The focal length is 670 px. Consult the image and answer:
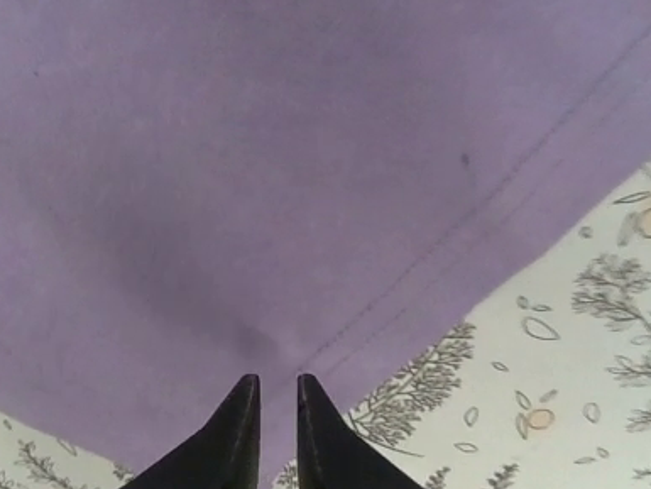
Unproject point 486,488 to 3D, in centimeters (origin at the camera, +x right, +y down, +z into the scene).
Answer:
(4.8, 7.3, 19.6)

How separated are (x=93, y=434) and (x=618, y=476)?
153mm

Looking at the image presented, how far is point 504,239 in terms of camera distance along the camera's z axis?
0.497ft

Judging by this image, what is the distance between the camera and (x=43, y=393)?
0.540ft

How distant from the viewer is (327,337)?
6.39 inches

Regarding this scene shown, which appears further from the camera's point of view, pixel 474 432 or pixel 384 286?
pixel 474 432

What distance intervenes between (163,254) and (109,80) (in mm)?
39

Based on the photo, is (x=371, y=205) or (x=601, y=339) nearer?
(x=371, y=205)

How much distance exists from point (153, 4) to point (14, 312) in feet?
0.26

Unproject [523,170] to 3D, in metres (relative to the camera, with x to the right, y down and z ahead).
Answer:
(0.041, -0.015, 0.143)

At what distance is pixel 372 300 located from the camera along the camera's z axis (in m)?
0.16

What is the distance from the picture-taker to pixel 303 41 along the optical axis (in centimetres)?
12.6

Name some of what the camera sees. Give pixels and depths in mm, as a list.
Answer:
- lavender t-shirt (215, 109): 131 mm

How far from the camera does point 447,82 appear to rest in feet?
0.43

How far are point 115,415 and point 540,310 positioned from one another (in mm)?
112

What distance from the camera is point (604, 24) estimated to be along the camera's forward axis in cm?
12.9

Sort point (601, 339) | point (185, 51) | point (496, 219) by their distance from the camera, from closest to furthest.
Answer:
point (185, 51) < point (496, 219) < point (601, 339)

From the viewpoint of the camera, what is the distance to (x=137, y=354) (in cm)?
16.1
